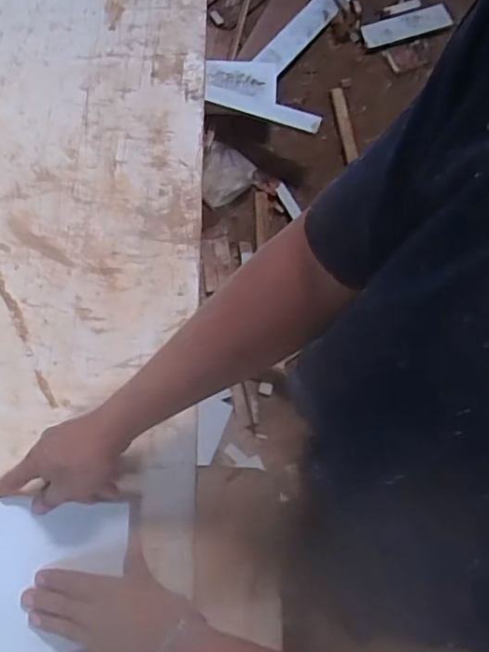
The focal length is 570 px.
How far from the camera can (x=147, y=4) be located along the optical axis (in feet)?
2.280

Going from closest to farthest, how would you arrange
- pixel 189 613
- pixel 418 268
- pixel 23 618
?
1. pixel 418 268
2. pixel 189 613
3. pixel 23 618

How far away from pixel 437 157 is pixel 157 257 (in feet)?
1.309

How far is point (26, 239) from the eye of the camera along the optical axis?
2.107 ft

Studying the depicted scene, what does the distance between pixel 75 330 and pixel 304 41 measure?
124.6 centimetres

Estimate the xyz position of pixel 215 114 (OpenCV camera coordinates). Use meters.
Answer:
(-0.074, -0.546, 1.409)

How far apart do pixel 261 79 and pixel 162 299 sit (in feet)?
3.358

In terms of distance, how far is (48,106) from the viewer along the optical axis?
2.178 ft

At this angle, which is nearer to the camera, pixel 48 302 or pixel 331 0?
pixel 48 302

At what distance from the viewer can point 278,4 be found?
152.6cm

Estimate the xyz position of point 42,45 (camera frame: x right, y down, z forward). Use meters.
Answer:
(-0.263, -0.365, 0.675)

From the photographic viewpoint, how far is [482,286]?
0.934 ft

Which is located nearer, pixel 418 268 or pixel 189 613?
pixel 418 268

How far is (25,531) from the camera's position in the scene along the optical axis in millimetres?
592

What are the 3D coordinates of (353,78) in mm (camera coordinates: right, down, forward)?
(300, -680, 1526)

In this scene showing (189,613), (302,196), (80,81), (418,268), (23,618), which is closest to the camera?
(418,268)

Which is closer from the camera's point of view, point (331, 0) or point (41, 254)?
point (41, 254)

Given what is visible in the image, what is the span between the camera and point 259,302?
0.492 meters

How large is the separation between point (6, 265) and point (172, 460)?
28.9 cm

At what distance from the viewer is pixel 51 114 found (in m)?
0.664

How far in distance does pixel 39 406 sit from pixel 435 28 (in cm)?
155.9

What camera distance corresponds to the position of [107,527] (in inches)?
23.51

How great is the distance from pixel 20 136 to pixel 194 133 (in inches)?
8.61
